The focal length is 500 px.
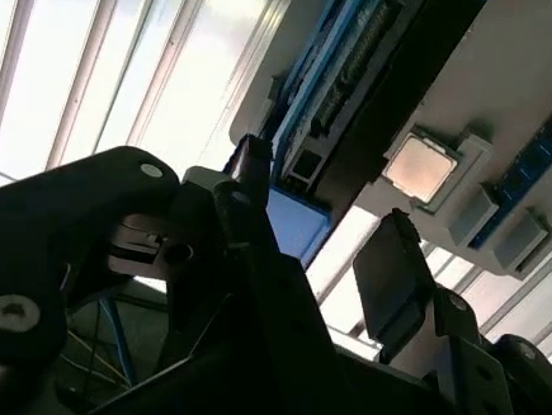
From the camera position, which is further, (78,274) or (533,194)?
(533,194)

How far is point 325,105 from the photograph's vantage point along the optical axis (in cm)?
13.6

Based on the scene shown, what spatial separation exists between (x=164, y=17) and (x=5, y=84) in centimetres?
10.7

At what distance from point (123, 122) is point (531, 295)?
297 millimetres

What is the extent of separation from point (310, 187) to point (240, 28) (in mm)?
161

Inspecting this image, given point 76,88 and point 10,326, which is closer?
point 10,326

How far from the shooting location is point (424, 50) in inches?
4.93

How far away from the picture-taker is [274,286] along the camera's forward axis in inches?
3.52

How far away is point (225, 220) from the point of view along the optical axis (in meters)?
0.106

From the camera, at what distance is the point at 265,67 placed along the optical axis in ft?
0.912

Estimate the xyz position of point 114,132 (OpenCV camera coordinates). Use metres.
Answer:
(-0.098, -0.046, 0.312)

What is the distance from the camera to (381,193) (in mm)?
307

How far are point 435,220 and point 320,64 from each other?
7.21 inches

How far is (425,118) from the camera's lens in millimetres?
283

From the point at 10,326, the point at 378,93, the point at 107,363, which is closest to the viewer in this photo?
the point at 10,326

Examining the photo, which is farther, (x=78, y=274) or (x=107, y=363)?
(x=107, y=363)

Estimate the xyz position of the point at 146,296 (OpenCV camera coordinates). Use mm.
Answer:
(-361, 249, 1407)

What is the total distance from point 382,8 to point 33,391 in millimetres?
110

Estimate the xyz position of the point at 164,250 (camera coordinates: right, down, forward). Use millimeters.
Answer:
(-24, 9, 107)

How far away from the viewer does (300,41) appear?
27.0 cm

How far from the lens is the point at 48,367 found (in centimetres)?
6.4

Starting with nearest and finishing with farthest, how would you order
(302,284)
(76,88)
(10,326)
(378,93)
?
(10,326) < (302,284) < (378,93) < (76,88)

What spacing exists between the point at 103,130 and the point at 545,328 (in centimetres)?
33.6
